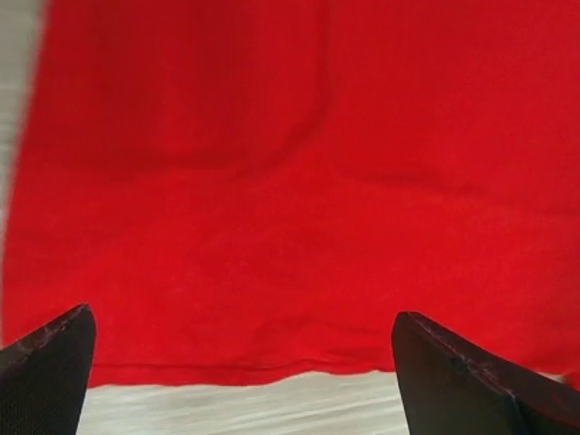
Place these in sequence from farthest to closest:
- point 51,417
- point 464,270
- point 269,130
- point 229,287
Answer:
point 464,270
point 229,287
point 269,130
point 51,417

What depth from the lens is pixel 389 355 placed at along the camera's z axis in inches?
12.82

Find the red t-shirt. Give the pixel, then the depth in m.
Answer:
(371, 151), 0.264 m

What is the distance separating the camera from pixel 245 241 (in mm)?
259

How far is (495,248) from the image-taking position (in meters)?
0.323

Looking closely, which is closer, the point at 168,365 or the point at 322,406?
the point at 168,365

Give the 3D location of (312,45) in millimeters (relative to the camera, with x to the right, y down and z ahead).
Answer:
(9, -71, 233)

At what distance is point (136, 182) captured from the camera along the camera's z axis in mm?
228

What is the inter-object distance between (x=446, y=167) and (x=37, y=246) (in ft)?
0.652

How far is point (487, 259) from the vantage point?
1.063 feet

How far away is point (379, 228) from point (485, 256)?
0.079 meters

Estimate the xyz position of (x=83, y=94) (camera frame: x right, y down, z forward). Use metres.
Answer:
(-0.078, -0.046, 0.206)

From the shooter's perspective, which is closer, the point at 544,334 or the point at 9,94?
the point at 9,94

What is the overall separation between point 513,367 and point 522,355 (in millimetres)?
300

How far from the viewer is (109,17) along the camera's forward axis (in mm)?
200

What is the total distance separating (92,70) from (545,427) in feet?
0.619

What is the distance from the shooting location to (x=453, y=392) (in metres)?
0.106

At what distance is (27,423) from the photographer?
9.9 centimetres
